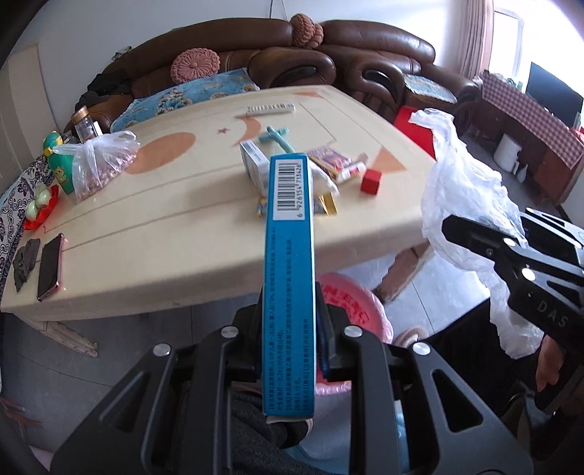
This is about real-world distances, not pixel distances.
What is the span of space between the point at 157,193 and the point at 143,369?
399 millimetres

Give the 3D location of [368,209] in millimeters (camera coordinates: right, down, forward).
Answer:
(116, -40, 328)

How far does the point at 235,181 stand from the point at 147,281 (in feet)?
0.726

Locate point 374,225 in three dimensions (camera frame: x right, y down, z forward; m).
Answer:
(0.118, -0.014, 0.307)

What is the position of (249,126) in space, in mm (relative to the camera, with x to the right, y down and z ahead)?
(-110, -283, 528)

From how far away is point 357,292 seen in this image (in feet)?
1.524

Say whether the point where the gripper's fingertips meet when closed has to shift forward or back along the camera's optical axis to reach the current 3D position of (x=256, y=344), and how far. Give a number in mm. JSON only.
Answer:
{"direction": "back", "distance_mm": 56}

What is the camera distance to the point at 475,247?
0.324ft

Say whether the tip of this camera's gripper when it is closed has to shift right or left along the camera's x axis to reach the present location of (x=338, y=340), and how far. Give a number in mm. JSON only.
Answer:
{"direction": "right", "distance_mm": 17}

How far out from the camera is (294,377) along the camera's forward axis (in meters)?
0.064

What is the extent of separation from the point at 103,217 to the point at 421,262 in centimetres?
74.2

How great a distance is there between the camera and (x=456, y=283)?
71.8 centimetres

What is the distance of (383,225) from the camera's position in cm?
30.8

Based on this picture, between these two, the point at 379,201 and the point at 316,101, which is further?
the point at 316,101

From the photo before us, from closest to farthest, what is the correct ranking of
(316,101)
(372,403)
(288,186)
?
(372,403) → (288,186) → (316,101)

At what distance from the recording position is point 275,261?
81mm

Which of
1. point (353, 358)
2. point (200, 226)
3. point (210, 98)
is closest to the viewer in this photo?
point (353, 358)

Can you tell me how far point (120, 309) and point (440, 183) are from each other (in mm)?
428

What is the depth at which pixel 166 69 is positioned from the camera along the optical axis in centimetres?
115.9

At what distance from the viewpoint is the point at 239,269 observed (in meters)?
0.278

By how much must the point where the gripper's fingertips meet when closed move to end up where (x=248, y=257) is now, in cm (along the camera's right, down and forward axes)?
(-5.5, -0.7, 14.8)

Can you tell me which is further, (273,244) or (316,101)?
(316,101)

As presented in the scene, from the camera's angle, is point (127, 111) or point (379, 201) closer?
point (379, 201)

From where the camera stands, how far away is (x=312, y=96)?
0.691m

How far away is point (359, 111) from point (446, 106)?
1.435 metres

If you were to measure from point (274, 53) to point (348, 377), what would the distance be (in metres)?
1.466

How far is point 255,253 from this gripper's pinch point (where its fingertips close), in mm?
159
